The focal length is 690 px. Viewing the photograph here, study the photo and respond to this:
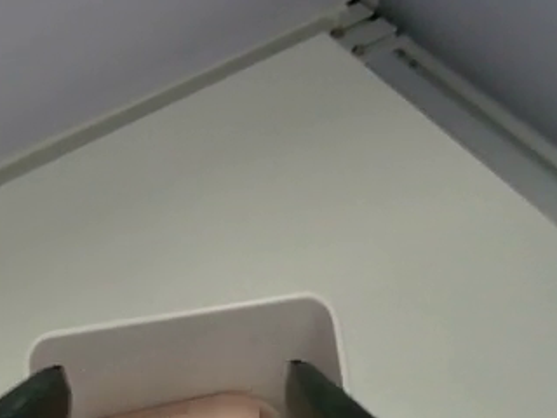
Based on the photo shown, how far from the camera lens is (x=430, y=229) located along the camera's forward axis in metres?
0.391

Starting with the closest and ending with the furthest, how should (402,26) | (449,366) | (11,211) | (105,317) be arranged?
1. (449,366)
2. (105,317)
3. (11,211)
4. (402,26)

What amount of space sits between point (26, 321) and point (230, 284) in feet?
0.394

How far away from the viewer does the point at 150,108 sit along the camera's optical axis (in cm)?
51.8

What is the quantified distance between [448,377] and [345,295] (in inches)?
2.70

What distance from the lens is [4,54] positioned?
1.514ft

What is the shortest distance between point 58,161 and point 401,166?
0.234m

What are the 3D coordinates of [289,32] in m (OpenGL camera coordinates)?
(0.007, 0.136, -0.561)

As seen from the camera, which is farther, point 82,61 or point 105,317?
point 82,61

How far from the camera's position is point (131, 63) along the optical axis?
514 millimetres

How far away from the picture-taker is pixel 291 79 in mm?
505

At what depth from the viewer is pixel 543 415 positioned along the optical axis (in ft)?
1.005

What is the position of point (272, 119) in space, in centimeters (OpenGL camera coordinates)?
(-0.5, 6.0, -47.8)

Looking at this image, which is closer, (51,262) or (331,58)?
(51,262)

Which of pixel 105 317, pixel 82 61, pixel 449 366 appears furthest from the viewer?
pixel 82 61

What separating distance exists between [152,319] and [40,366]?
1.52 inches

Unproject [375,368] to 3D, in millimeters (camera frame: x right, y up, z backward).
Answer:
(46, -77, -332)

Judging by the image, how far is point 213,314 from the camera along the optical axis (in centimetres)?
20.5

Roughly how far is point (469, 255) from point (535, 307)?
4.4 centimetres

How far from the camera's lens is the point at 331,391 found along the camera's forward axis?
124mm

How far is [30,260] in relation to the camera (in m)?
0.414

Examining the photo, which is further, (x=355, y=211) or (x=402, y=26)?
(x=402, y=26)
